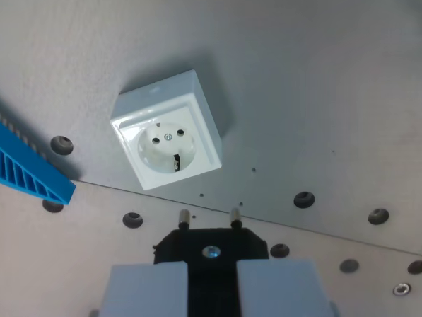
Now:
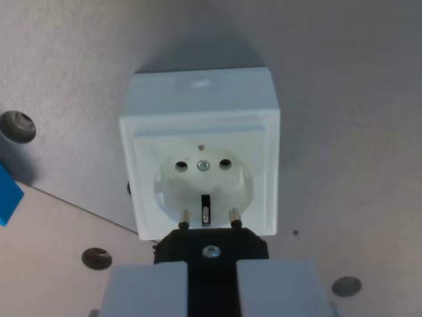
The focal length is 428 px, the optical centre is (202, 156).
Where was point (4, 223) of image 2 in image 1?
[67, 203]
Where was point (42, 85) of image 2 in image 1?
[68, 116]
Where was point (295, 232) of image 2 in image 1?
[253, 169]
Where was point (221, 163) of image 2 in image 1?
[178, 132]
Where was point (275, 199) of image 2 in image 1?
[211, 144]
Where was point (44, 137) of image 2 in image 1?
[79, 148]
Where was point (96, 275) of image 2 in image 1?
[134, 232]
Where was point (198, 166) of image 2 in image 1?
[165, 138]
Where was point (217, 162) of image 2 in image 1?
[175, 132]
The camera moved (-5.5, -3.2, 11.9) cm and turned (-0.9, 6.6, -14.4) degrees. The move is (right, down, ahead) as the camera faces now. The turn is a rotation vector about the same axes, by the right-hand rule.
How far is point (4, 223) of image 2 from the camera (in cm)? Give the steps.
Same point in image 1: (67, 203)
Lens distortion: small
Corrected for the turn = (67, 203) rotated by (0.9, -6.6, 14.4) degrees = (4, 155)
Parallax in y = 155 − 223 = -68 px
Pixels from centre = 155 − 156 = -1 px
Depth = (focal length × move down − pixels from centre × move ahead) ÷ parallax = (428 × (-3.2) − (-1) × 11.9) ÷ (-68) = (-1369.6 − (-11.9)) ÷ (-68) = -1357.7 ÷ (-68) = 20.0 cm
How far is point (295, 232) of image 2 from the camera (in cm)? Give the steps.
Same point in image 1: (253, 169)
Lens distortion: small
Corrected for the turn = (253, 169) rotated by (0.9, -6.6, 14.4) degrees = (200, 168)
Parallax in x = 200 − 295 = -95 px
Pixels from centre = 200 − 202 = -2 px
Depth = (focal length × move right − pixels from centre × move ahead) ÷ parallax = (428 × (-5.5) − (-2) × 11.9) ÷ (-95) = (-2354 − (-23.8)) ÷ (-95) = -2330.2 ÷ (-95) = 24.5 cm
